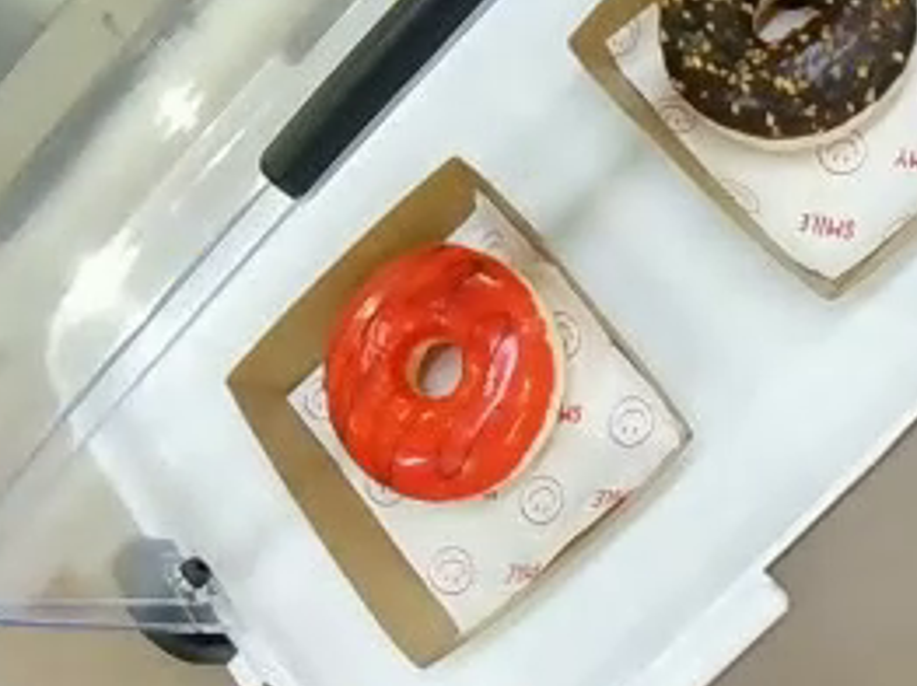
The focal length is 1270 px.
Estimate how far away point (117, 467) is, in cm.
50.8
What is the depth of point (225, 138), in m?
0.32
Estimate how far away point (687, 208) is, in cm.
46.1
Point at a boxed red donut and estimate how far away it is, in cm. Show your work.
Pixel: (435, 568)
Endpoints: (331, 267), (563, 561)
Size in the image = √((563 − 331)² + (561 − 267)²) = 375 px
True size ≈ 14.3 cm
Distance from the camera = focal length × true size / size in the image = 1270 × 14.3 / 375 = 48.4 cm
